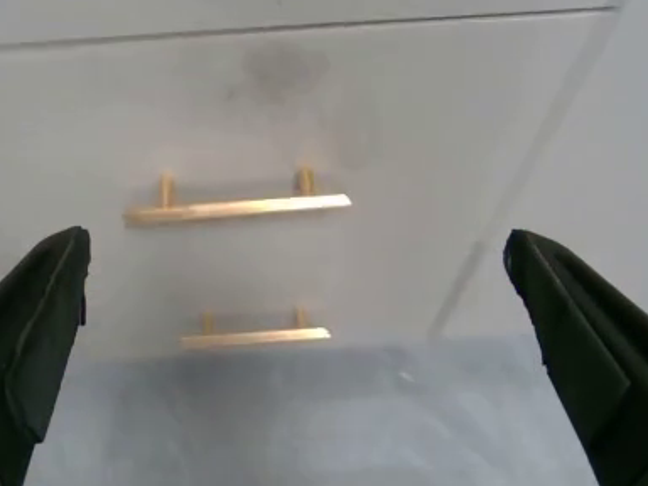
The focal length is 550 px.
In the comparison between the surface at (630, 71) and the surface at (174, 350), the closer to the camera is the surface at (630, 71).
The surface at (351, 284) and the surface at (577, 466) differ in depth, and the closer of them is the surface at (351, 284).
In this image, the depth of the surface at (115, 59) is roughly 299 mm.
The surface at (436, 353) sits 747 mm from the camera.
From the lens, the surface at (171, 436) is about 692 mm away.
